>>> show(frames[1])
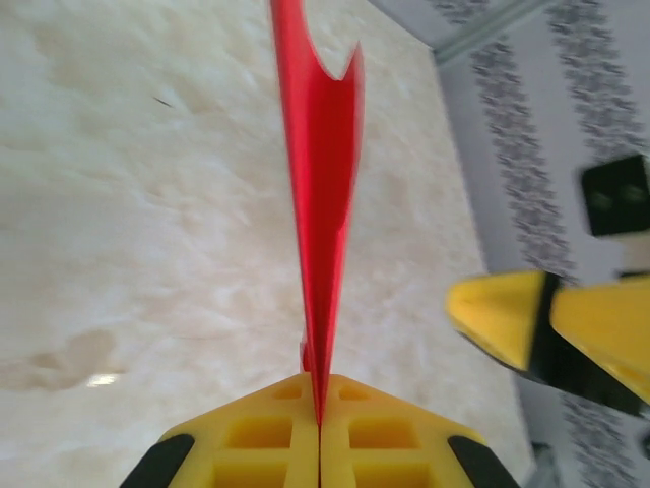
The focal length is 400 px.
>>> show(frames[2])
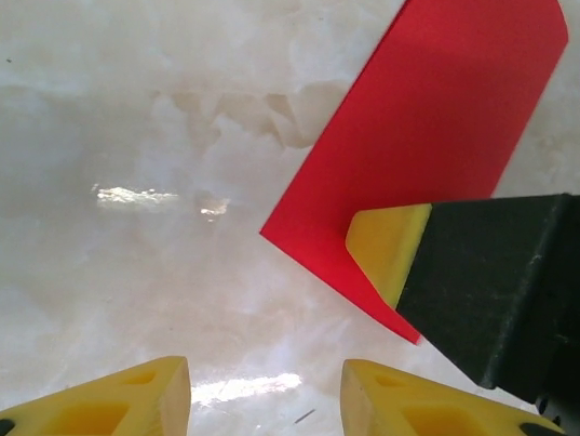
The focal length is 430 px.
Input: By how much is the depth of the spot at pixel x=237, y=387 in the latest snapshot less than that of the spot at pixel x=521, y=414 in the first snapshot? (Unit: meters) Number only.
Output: 0.44
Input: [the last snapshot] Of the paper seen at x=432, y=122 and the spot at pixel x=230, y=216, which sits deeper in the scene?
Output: paper seen at x=432, y=122
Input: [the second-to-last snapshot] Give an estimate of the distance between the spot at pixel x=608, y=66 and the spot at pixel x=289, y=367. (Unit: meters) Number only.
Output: 0.61
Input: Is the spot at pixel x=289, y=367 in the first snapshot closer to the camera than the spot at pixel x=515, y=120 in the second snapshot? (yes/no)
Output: no
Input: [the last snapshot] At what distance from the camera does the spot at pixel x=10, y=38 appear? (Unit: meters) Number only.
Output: 0.12
